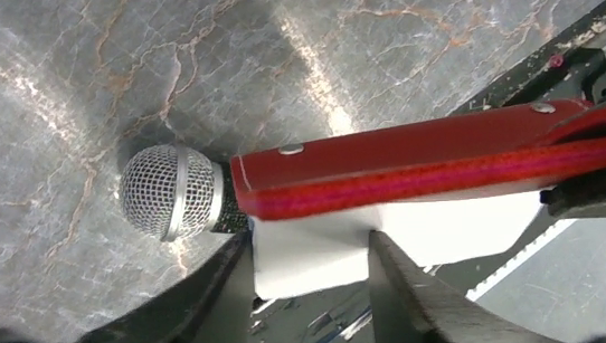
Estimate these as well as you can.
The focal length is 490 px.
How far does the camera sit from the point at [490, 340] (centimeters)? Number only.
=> 7.0
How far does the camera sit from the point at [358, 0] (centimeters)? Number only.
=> 28.1
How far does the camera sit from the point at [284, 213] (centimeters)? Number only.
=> 9.5
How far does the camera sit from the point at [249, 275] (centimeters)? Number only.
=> 11.4
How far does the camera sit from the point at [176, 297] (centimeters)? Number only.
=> 9.4
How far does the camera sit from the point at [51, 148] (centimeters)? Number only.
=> 25.4
